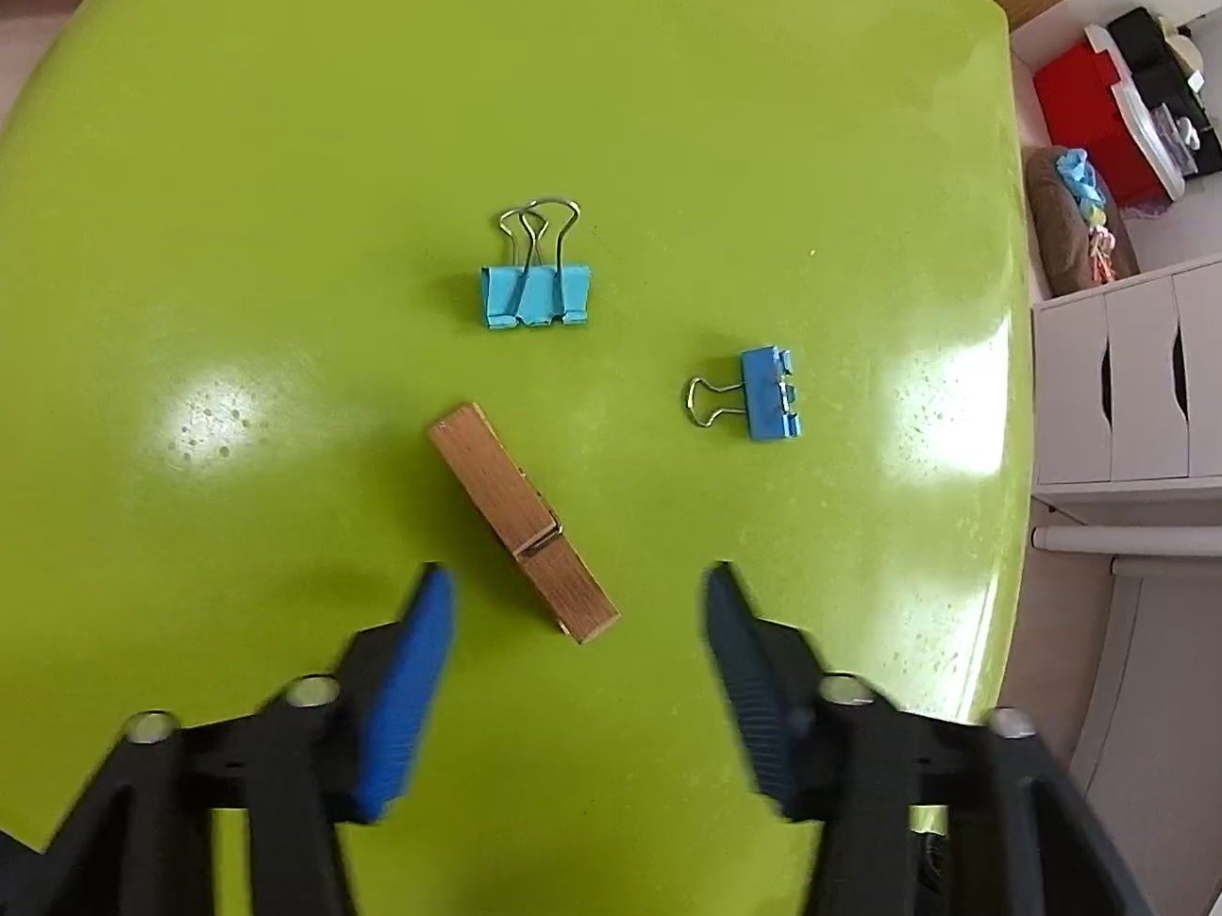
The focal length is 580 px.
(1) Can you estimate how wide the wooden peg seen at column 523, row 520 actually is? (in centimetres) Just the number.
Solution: 1.3
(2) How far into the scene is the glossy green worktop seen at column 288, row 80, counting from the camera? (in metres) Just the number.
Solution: 0.125
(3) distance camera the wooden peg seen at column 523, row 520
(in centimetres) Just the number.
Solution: 12.3
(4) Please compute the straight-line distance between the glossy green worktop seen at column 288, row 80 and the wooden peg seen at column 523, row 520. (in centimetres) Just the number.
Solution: 13.6
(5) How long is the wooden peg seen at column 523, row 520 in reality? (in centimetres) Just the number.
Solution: 6.0
